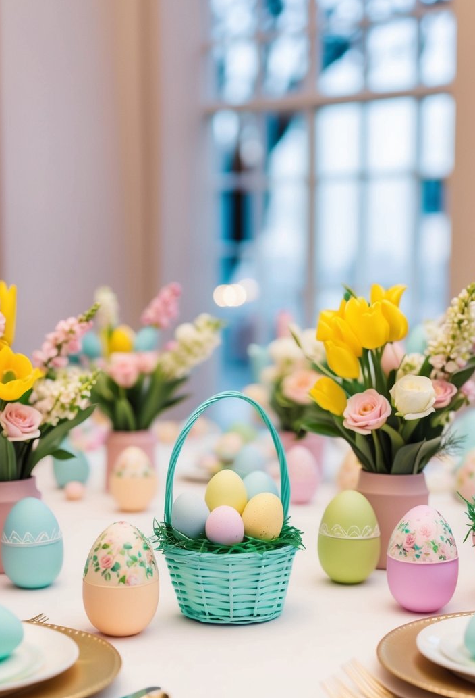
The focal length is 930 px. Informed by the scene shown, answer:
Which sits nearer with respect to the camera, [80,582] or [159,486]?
[80,582]

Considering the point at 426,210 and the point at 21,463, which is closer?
the point at 21,463

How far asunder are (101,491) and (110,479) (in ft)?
0.17

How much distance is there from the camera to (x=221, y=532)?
3.49ft

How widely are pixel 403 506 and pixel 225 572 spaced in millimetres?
375

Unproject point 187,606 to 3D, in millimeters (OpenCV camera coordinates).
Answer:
(-60, 305, 1093)

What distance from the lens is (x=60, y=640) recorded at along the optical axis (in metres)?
0.93

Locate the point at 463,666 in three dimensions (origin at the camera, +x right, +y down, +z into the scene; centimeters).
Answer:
(20, 29, 84)

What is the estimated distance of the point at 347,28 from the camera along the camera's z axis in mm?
4473

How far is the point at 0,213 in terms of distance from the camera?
12.4 ft

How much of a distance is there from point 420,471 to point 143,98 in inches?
139

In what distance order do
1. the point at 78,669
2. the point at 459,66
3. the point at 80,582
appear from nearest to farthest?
the point at 78,669 < the point at 80,582 < the point at 459,66

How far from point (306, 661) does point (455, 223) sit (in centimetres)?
294

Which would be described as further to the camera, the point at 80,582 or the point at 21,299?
the point at 21,299

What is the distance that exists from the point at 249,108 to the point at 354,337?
3.64 meters

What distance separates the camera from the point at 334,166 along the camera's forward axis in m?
4.61

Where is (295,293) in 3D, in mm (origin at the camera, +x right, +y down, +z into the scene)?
(296, -281, 4722)

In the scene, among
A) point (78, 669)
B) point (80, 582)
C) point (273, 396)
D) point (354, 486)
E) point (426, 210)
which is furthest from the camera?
point (426, 210)

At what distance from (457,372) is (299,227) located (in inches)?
134

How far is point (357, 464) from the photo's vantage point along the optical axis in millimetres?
1754

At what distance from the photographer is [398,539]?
43.8 inches

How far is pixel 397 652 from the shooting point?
93cm

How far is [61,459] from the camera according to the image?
1436 millimetres
